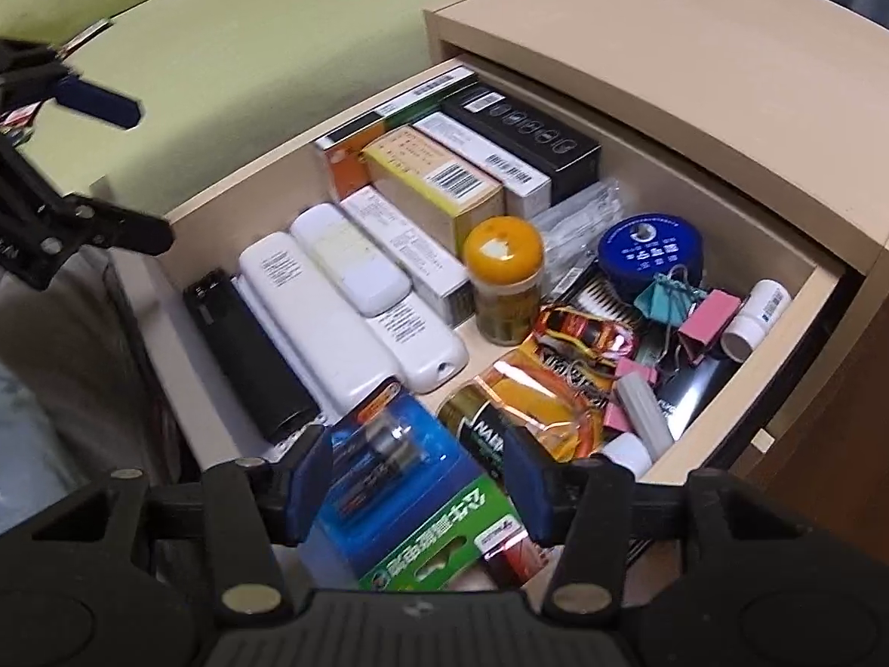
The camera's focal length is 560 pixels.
Would a 3.8 in slot accommodate the white case at (x=336, y=343) widthwise? Reply YES or NO. YES
Depth reading at the white case at (x=336, y=343)? 13.2 in
